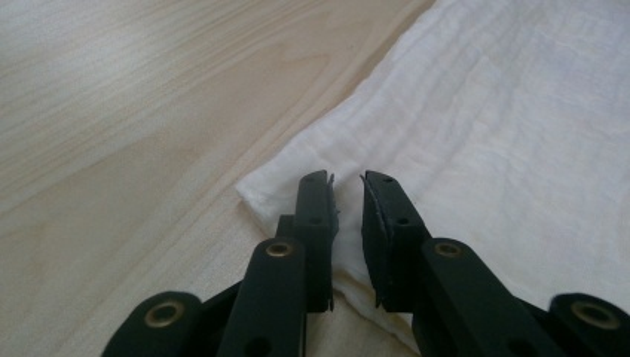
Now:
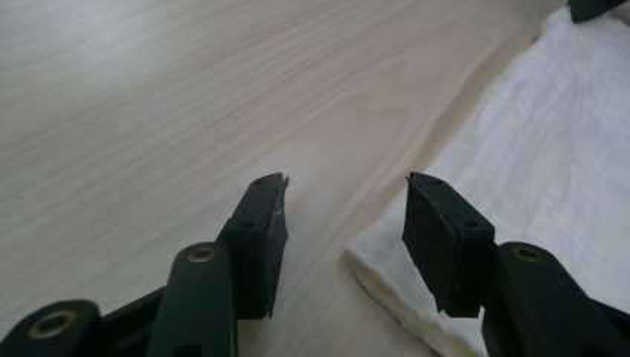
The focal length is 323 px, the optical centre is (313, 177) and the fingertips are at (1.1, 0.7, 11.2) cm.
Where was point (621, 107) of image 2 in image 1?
[581, 30]
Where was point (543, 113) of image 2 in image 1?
[473, 35]
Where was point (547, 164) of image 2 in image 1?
[479, 88]
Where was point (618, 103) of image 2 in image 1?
[578, 26]
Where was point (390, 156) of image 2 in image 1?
[305, 100]
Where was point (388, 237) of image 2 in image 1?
[280, 179]
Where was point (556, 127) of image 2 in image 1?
[490, 49]
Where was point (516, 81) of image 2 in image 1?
[445, 5]
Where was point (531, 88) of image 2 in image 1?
[458, 9]
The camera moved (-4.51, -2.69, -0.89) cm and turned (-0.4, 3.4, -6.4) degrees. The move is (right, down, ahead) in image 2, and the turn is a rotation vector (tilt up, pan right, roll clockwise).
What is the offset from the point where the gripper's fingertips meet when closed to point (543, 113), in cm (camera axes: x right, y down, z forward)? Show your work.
Same point in image 1: (473, 35)
Lens distortion: small
Corrected for the turn = (473, 35) rotated by (0.4, -3.4, 6.4) degrees = (465, 54)
Parallax in x = 465 − 543 = -78 px
Pixels from centre = 465 − 313 = 152 px
Depth = (focal length × move right − pixels from centre × move ahead) / parallax = (323 × (-4.51) − 152 × (-0.89)) / (-78) = (-1456.73 − (-135.28)) / (-78) = -1321.45 / (-78) = 16.9 cm
Right of the camera ≈ 12.2 cm
Down from the camera ≈ -3.4 cm
From the fingertips = (right, down, depth) − fingertips = (12.2, -3.4, 16.9) − (1.1, 0.7, 11.2) = (11.1, -4.1, 5.7) cm
Would the fingertips close on that exact spot? no
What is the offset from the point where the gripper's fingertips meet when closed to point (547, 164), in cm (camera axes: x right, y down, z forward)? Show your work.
Same point in image 1: (479, 88)
Lens distortion: small
Corrected for the turn = (479, 88) rotated by (0.4, -3.4, 6.4) degrees = (464, 106)
Parallax in x = 464 − 547 = -83 px
Pixels from centre = 464 − 313 = 151 px
Depth = (focal length × move right − pixels from centre × move ahead) / parallax = (323 × (-4.51) − 151 × (-0.89)) / (-83) = (-1456.73 − (-134.39)) / (-83) = -1322.34 / (-83) = 15.9 cm
Right of the camera = (x − centre x) × depth / focal length = (547 − 313) × 15.9 / 323 = 11.5 cm
Down from the camera = (y − centre y) × depth / focal length = (164 − 177) × 15.9 / 323 = -0.6 cm
From the fingertips = (right, down, depth) − fingertips = (11.5, -0.6, 15.9) − (1.1, 0.7, 11.2) = (10.4, -1.3, 4.7) cm
Would the fingertips close on that exact spot? no
